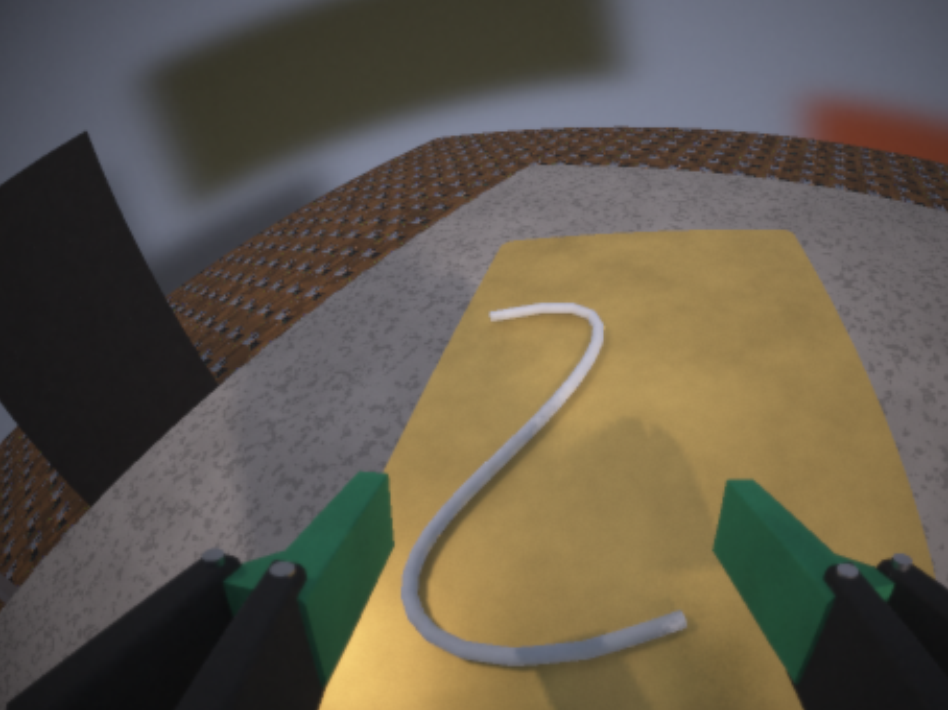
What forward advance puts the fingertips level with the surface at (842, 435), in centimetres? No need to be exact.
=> 6 cm along the approach axis.
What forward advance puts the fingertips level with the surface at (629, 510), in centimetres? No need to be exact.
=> 5 cm along the approach axis.
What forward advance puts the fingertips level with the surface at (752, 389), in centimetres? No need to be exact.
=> 9 cm along the approach axis.
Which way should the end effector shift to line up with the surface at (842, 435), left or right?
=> It's right for the surface at (842, 435).
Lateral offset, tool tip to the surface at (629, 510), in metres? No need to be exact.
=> Approximately 0.03 m right.
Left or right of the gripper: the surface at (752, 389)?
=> My answer: right.
